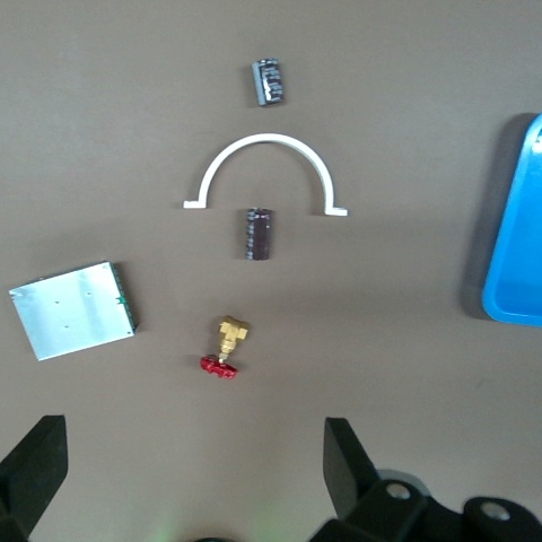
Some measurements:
Q: Say how the jaws should travel, in their own frame, to arrive at the white curved clamp. In cm, please. A rough figure will do. Answer in a sentence.
A: The fingertips will meet the white curved clamp after a gripper-frame move of 5 centimetres to the right, 19 centimetres up and 37 centimetres forward.
Q: Looking at the wrist feed, should the fingers be moved up or down to point at the dark brown cylindrical capacitor? Answer in a sentence.
A: To aim directly at the dark brown cylindrical capacitor, the end effector must shift, in its own camera frame, up.
Q: For alignment with the dark brown cylindrical capacitor, what lateral step should the arm take in cm? A rough figure will do. Answer in a sentence.
A: The off-center distance of the dark brown cylindrical capacitor from the gripper centerline is 5 centimetres to the right.
Q: For alignment with the small brass fitting, is a left correction of the hand required? Answer yes or no.
A: no
Q: In the direction the gripper is pointing, how far off is the dark brown cylindrical capacitor in cm? A rough figure will do. Answer in a sentence.
A: The gripper's remaining advance to be level with the dark brown cylindrical capacitor is 38 centimetres.
